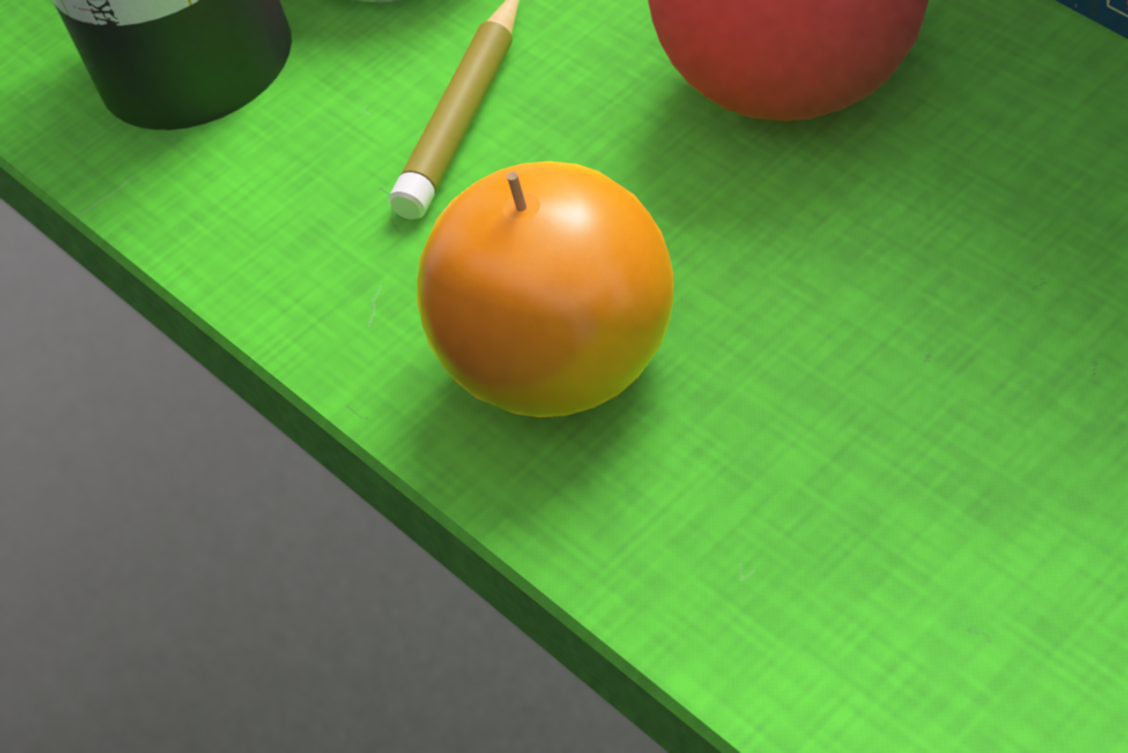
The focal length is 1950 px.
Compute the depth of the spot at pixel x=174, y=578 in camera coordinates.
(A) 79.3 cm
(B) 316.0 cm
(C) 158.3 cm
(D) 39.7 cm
C
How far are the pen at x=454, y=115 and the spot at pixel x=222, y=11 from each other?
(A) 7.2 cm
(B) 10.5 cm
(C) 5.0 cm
A
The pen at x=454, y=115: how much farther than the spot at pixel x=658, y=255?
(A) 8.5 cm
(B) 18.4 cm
A
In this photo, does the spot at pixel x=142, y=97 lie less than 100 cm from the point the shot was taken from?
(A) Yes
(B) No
A
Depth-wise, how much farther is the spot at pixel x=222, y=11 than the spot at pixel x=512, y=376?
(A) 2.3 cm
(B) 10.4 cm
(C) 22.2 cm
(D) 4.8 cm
B
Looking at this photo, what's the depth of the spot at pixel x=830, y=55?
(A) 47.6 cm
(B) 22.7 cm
A
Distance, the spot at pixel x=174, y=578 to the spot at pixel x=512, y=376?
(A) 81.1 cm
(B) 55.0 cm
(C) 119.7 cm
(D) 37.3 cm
C
